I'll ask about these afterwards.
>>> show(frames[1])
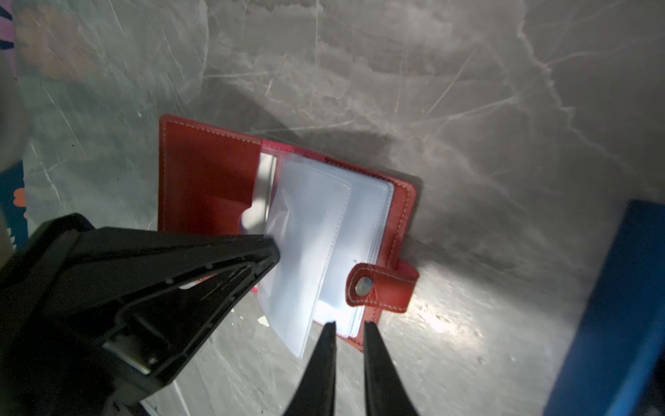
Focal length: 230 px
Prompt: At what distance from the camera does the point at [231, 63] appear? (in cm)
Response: 16.7 cm

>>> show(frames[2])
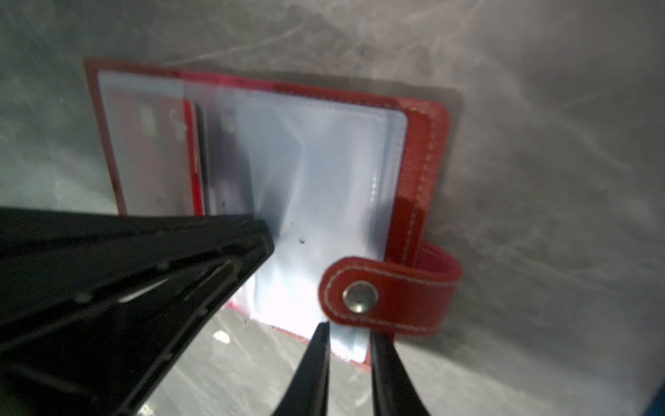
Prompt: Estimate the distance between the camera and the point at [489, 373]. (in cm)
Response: 8.7 cm

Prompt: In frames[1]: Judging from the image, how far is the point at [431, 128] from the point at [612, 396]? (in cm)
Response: 12.4 cm

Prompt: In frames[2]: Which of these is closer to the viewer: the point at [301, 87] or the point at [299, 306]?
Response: the point at [301, 87]

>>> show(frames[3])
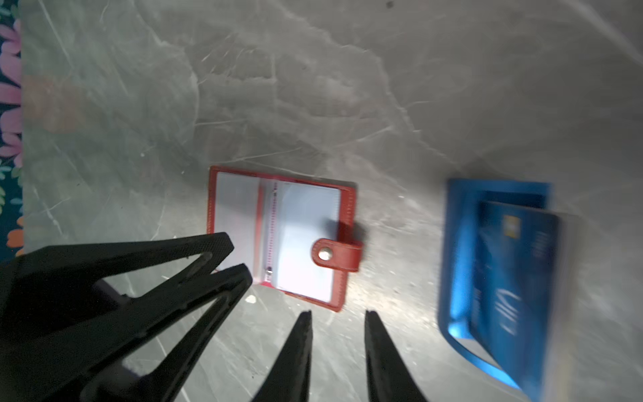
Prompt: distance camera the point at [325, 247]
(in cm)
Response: 17.6 cm

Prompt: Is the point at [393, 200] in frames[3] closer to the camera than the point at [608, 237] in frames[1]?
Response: nope

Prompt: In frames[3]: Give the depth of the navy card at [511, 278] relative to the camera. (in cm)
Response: 12.3 cm

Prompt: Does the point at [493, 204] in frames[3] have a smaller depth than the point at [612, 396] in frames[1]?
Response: nope

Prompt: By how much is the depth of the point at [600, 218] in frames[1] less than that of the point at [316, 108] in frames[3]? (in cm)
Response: 9.7 cm

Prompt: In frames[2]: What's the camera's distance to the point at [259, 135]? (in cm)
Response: 8.6 cm

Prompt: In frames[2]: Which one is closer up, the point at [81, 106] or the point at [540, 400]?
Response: the point at [540, 400]

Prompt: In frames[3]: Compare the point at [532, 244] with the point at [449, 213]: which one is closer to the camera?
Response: the point at [532, 244]

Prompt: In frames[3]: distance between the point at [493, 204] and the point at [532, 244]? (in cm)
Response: 3.1 cm

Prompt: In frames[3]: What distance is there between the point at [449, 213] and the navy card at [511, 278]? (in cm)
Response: 5.5 cm

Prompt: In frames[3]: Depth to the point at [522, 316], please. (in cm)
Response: 11.6 cm

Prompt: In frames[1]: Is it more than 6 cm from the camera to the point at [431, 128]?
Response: yep

